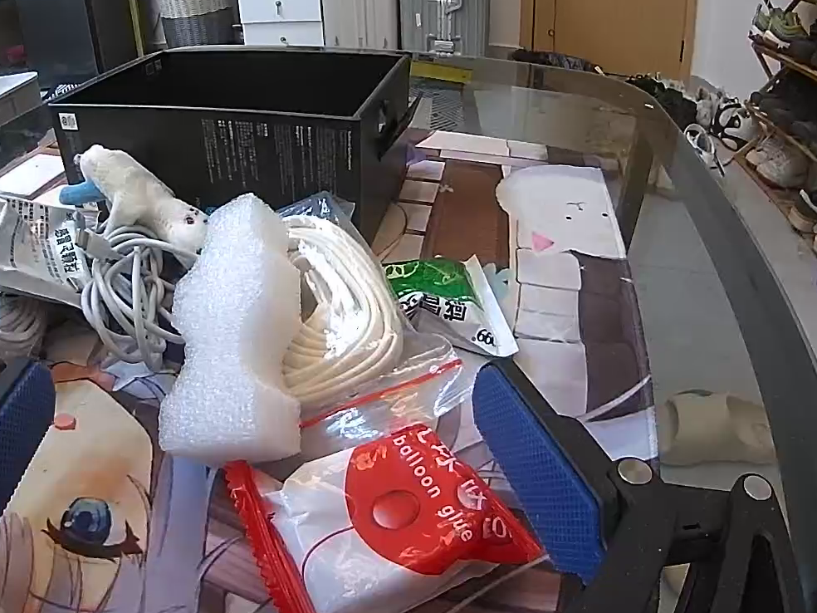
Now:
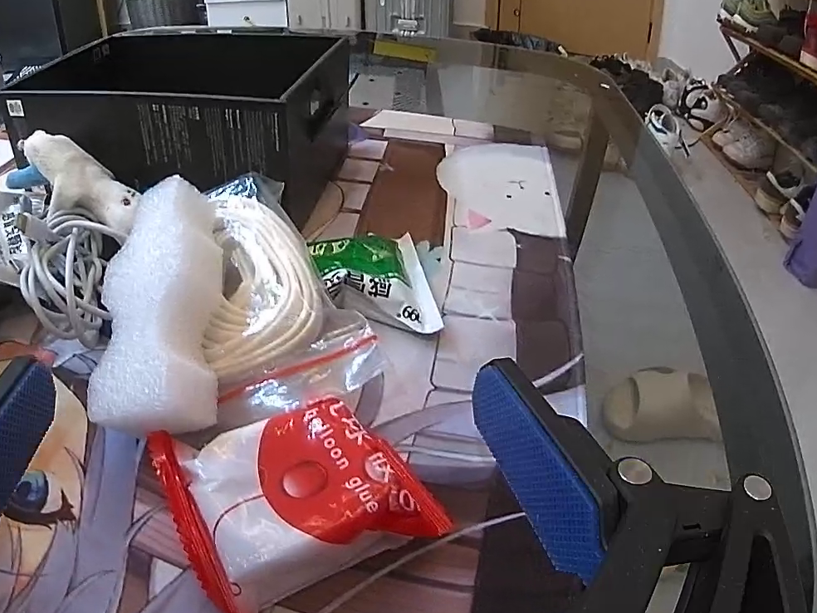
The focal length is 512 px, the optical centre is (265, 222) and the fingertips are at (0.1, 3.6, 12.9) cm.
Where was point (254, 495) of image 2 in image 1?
[344, 527]
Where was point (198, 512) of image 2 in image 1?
[282, 545]
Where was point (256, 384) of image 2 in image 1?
[338, 411]
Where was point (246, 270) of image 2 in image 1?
[320, 292]
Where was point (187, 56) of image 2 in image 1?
[248, 72]
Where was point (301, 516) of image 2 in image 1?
[394, 547]
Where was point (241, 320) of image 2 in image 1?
[319, 344]
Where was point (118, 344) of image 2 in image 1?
[193, 369]
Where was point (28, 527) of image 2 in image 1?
[89, 561]
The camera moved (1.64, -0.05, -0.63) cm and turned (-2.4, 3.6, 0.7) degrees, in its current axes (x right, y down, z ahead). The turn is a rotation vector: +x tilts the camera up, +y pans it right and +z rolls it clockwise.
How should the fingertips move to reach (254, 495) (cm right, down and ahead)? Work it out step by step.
Same point in image 1: (344, 527)
Lens distortion: too large to triangulate
Depth ≈ 11.9 cm
Right of the camera ≈ -0.3 cm
Down from the camera ≈ 7.1 cm
From the fingertips = (right, down, depth) - fingertips = (-0.3, 7.1, 11.9) - (0.1, 3.6, 12.9) = (-0.4, 3.5, -1.0) cm
Between the fingers? no
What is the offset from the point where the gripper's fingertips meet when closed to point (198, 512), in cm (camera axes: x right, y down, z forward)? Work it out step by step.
Same point in image 1: (282, 545)
Lens distortion: too large to triangulate
Depth ≈ 11.9 cm
Right of the camera ≈ -1.8 cm
Down from the camera ≈ 7.7 cm
From the fingertips = (right, down, depth) - fingertips = (-1.8, 7.7, 11.9) - (0.1, 3.6, 12.9) = (-1.9, 4.1, -1.0) cm
Between the fingers? no
